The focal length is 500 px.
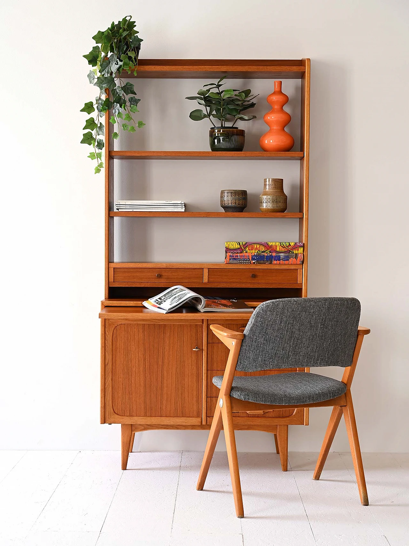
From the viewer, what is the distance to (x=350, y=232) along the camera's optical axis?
8.66ft

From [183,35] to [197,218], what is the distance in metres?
0.95

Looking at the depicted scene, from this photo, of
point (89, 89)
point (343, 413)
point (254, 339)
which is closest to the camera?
point (254, 339)

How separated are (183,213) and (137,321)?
578 millimetres

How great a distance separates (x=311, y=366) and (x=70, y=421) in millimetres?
1468

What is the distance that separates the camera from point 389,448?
267 cm

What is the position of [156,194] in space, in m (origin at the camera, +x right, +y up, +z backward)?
(-0.26, 0.42, -2.66)

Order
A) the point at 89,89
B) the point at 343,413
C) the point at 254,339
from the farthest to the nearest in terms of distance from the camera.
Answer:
the point at 89,89, the point at 343,413, the point at 254,339

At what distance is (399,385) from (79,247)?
1.88 metres

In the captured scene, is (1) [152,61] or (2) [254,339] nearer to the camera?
(2) [254,339]

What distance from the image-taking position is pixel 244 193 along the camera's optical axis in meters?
2.49

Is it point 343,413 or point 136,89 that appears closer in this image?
point 343,413

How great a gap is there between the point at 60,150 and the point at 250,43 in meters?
1.15

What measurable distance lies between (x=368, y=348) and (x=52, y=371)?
171 centimetres

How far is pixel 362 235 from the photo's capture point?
264 centimetres

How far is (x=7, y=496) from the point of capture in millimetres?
2107

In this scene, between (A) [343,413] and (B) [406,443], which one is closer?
(A) [343,413]

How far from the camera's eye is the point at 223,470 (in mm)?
2391

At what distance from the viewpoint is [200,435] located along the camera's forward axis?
8.70 ft

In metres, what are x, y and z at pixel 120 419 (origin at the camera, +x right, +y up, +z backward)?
(-0.39, -0.68, -2.29)

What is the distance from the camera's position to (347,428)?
2.05 metres

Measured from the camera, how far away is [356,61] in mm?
2586

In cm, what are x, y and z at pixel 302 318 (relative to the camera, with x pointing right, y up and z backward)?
(35, -16, -179)
